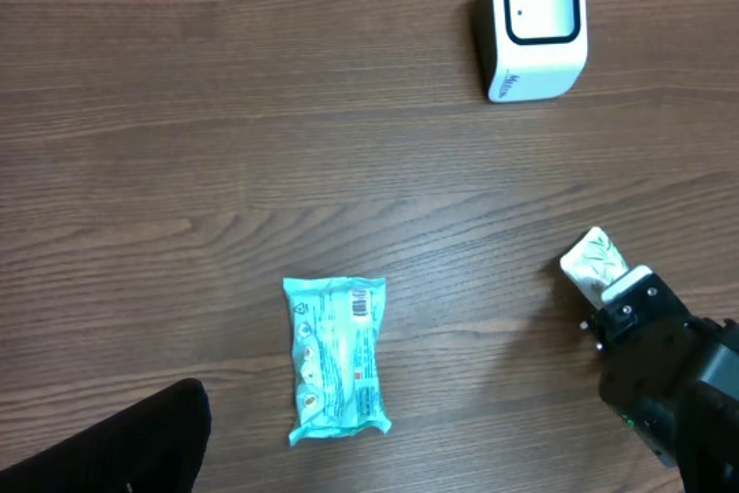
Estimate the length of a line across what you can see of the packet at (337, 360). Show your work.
Actual size: about 12.6 cm
Endpoints: (334, 278), (340, 435)
Size in pixels = sqrt((340 - 334)^2 + (435 - 278)^2) = 157 px
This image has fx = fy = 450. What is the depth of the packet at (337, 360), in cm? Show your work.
Depth = focal length * actual size / size in pixels = 450 * 12.6 / 157 = 36.1 cm
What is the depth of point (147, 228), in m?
0.37
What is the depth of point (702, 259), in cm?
45.8
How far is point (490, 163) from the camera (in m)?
0.43
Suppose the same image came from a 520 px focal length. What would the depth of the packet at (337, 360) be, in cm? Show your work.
Depth = focal length * actual size / size in pixels = 520 * 12.6 / 157 = 41.7 cm
